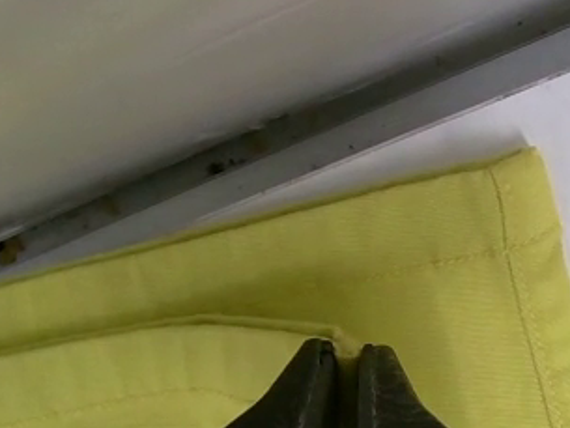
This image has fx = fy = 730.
From the camera, how far is the trousers at (397, 286)? (in m)
0.179 metres or so.
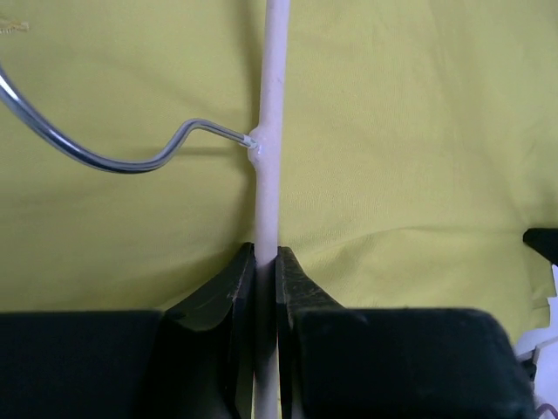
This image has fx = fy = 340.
From the camera, how far is the spot at pixel (468, 105)? (in m)
0.239 metres or so.
